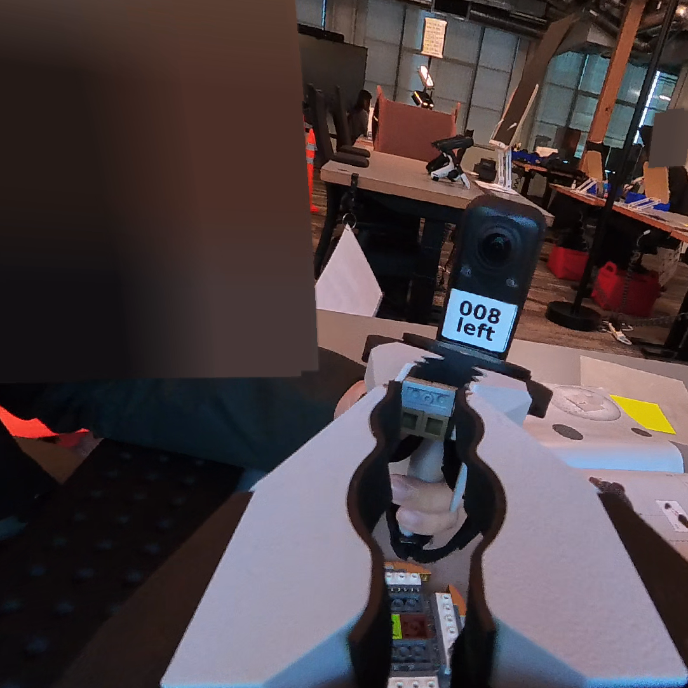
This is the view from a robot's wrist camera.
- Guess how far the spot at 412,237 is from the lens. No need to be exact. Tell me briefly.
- Estimated at 2.04 metres.
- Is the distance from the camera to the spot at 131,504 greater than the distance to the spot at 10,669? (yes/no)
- Yes
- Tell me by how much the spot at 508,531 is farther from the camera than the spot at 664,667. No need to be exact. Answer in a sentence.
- The gap is 0.03 metres.
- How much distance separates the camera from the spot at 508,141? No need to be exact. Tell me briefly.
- Looks like 1.97 metres.
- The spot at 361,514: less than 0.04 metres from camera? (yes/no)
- No
